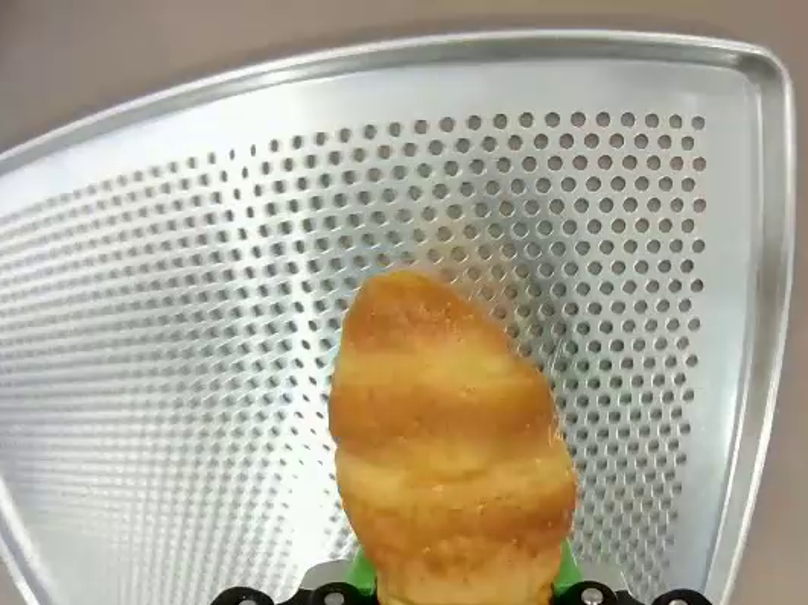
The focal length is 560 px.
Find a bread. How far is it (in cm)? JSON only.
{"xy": [451, 440], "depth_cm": 9.9}
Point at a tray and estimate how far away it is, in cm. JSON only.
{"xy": [661, 227], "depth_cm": 17.3}
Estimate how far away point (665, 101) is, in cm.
15.5
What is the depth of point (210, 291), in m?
0.186
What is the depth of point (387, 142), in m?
0.165
